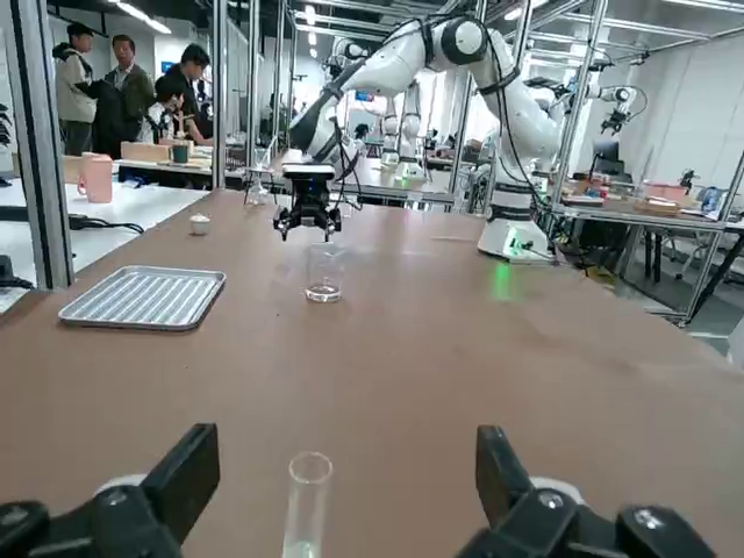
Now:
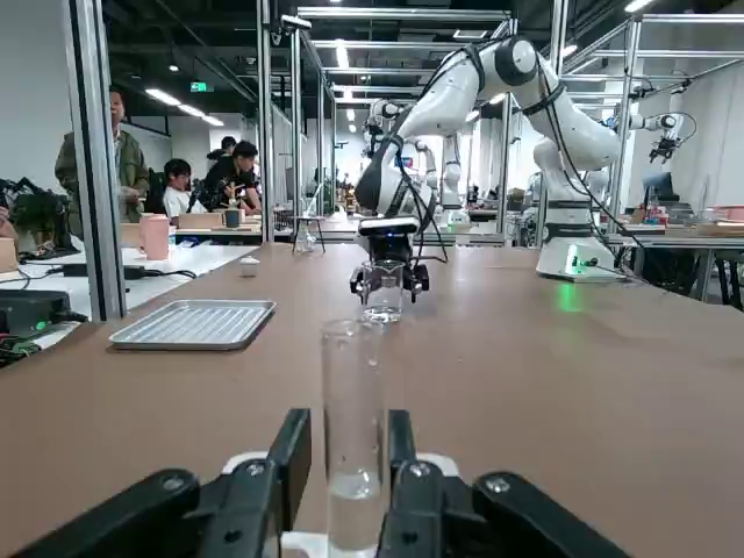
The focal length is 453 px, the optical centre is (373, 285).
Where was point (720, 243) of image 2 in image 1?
[647, 220]
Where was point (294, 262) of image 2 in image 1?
[246, 217]
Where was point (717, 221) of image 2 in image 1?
[649, 199]
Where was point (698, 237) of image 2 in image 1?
[630, 213]
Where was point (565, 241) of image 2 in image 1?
[506, 223]
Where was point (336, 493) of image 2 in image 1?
out of view
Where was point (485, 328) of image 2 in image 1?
[420, 315]
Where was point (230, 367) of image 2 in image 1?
[181, 352]
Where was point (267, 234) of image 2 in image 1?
[218, 179]
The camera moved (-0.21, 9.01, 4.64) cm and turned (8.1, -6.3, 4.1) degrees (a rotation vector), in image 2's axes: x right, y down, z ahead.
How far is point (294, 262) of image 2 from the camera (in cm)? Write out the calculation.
In image 1: (246, 217)
Lens distortion: small
Corrected for the turn = (246, 217) rotated by (-8.1, 6.3, -4.1) degrees = (297, 290)
Disparity in y = 290 - 262 = 28 px
Pixels from centre = 290 - 285 = 5 px
Depth = (focal length * move down - pixels from centre * move ahead) / disparity = (453 * 9.01 - 5 * 4.64) / 28 = (4081.53 - 23.2) / 28 = 4058.33 / 28 = 144.9 cm
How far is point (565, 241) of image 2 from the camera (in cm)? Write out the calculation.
In image 1: (506, 223)
Lens distortion: small
Corrected for the turn = (506, 223) rotated by (-8.1, 6.3, -4.1) degrees = (558, 275)
Disparity in y = 275 - 241 = 34 px
Pixels from centre = 275 - 285 = -10 px
Depth = (focal length * move down - pixels from centre * move ahead) / disparity = (453 * 9.01 - (-10) * 4.64) / 34 = (4081.53 - (-46.4)) / 34 = 4127.93 / 34 = 121.4 cm
